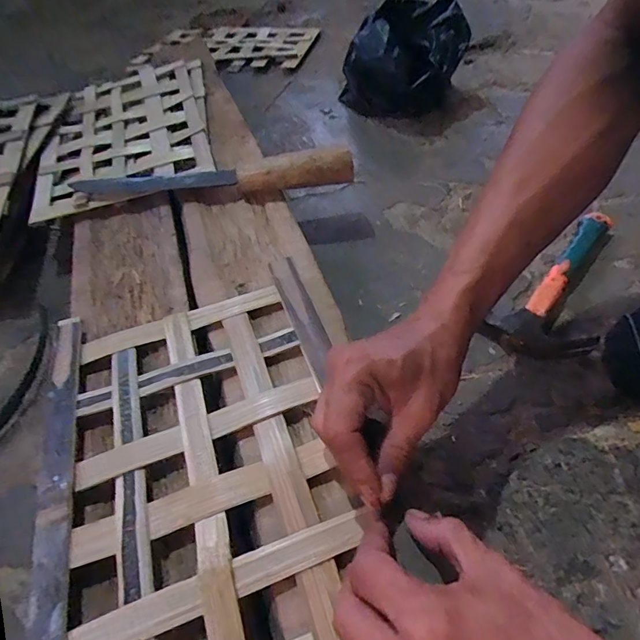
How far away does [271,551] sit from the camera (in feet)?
0.859

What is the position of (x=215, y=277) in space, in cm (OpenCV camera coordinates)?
(-10.3, -4.2, 43.0)

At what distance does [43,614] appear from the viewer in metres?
0.246

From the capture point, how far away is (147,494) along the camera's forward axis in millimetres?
296

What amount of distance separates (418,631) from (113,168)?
592 mm

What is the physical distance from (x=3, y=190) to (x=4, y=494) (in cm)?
34.3

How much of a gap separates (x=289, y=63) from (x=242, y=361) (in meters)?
0.752

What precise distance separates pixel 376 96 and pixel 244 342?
0.490 metres

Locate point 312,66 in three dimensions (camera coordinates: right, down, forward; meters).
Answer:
(-0.015, -0.513, 0.885)

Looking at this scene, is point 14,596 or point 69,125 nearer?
point 14,596

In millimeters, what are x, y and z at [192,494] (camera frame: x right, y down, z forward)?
(-84, 115, 287)

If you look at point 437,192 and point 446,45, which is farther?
point 446,45

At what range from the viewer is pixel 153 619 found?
0.243 m

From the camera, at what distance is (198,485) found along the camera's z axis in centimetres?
29.1

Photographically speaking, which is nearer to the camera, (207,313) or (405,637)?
(405,637)

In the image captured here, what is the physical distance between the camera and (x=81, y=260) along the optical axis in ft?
1.524

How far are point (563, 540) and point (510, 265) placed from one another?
7.72 inches

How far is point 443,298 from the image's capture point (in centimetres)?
28.8

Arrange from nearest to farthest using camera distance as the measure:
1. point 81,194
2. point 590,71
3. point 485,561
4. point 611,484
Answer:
1. point 485,561
2. point 590,71
3. point 611,484
4. point 81,194

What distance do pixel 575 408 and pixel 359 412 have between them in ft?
0.774

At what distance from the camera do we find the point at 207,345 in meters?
0.375

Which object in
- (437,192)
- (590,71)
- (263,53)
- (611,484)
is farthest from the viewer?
(263,53)

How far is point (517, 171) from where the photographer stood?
29.8cm
